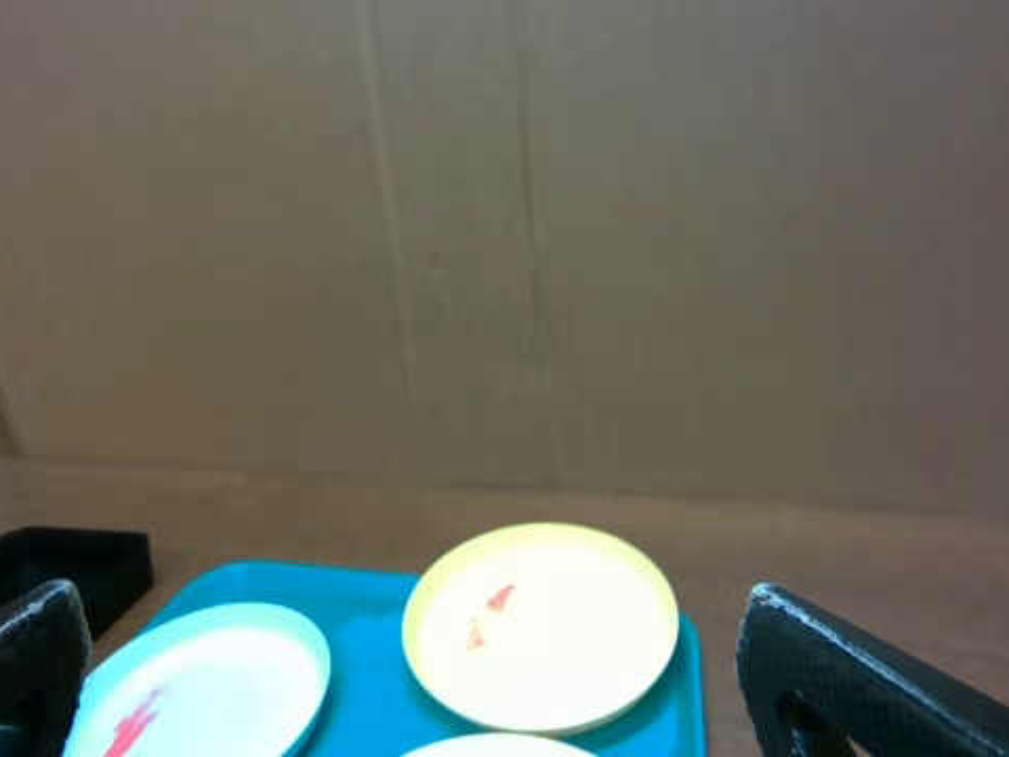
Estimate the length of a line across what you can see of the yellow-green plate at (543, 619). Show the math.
True size ≈ 18.4 cm
Opposite edges: (404, 613), (675, 642)
Apparent size = √((675 - 404)² + (642 - 613)²) = 273 px
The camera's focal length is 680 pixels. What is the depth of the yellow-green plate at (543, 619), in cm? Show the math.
Distance = focal length · true size / apparent size = 680 · 18.4 / 273 = 45.8 cm
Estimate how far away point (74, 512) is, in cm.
81.3
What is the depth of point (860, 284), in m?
0.52
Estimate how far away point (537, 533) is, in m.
0.55
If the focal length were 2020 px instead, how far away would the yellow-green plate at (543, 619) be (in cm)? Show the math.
Distance = focal length · true size / apparent size = 2020 · 18.4 / 273 = 136.1 cm
